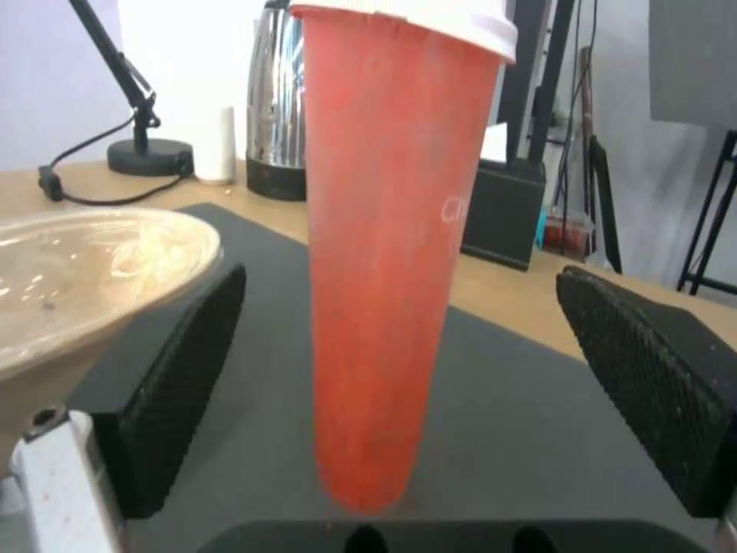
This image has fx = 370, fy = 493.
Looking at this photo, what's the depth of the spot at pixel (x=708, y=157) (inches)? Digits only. 81.5
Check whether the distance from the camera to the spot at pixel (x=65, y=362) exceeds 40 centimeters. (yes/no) no
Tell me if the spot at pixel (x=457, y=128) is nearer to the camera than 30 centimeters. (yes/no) yes
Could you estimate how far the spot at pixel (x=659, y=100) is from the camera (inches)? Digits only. 56.4
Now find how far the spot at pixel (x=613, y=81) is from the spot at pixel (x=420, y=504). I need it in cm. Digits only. 265.9
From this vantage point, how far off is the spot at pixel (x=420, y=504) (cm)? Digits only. 20.6
